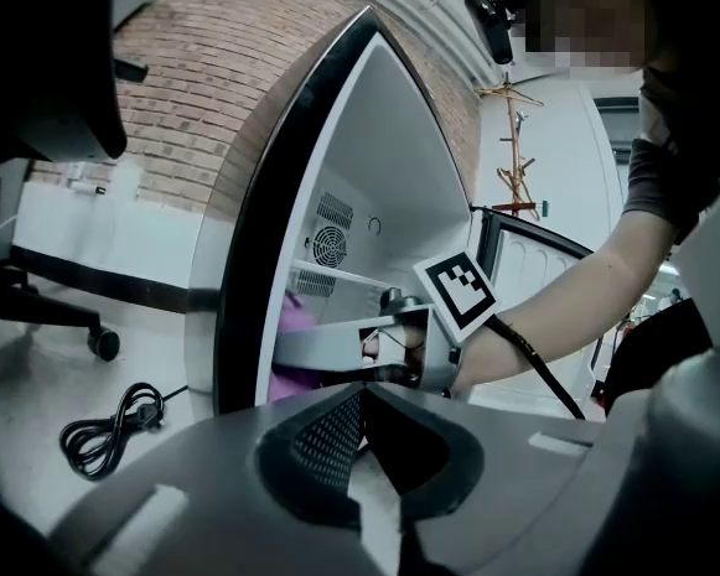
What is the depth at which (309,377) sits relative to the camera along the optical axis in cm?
14.0

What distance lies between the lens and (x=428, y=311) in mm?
121

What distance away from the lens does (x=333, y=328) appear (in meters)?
0.126

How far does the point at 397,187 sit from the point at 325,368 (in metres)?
0.343

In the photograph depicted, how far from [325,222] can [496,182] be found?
1.667 m

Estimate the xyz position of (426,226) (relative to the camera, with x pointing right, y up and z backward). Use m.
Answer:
(0.156, 0.147, -0.415)

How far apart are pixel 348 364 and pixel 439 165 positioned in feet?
0.950

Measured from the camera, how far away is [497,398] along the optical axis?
0.298 m

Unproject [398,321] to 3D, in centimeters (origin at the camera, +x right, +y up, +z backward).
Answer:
(2.7, -2.4, -13.0)

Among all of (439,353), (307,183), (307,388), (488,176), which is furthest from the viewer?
(488,176)

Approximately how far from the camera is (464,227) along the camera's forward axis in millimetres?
362

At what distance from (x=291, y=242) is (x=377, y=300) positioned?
0.409 m

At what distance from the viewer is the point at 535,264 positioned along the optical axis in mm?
308

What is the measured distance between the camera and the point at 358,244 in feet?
1.393

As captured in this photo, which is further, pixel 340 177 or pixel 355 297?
pixel 355 297

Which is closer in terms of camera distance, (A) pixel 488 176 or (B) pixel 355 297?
(B) pixel 355 297

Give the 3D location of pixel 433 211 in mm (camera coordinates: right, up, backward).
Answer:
(161, 172, -385)

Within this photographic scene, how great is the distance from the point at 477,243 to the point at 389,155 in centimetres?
24.5

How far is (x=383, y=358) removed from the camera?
12.9cm

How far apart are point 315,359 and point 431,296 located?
0.092 meters

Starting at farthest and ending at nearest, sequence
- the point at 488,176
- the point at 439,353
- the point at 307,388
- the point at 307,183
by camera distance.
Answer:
the point at 488,176 > the point at 307,388 > the point at 439,353 > the point at 307,183

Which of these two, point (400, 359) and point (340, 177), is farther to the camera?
point (340, 177)

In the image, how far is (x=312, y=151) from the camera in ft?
0.271
